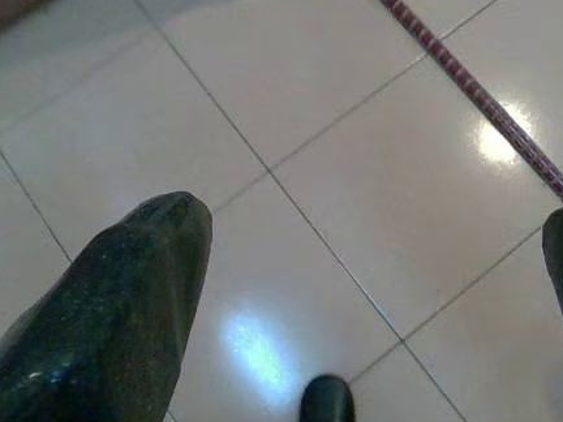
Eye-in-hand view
Measure the straight-line distance from the surface at (265,379) to the surface at (295,138). (in centimeters)
Approx. 31.9 cm
distance from camera to the surface at (270,74)? (in centimeters)
Approx. 76.1 cm
Please estimate how far the surface at (270,74) lies from the surface at (442,345). (in centimeters)
Approx. 43.9 cm
What's the length of the vector from the surface at (439,313) to the surface at (443,353)? (in centimeters)
Approx. 4.9 cm
the depth at the surface at (443,353)? (in centimeters)
Approx. 63.6 cm
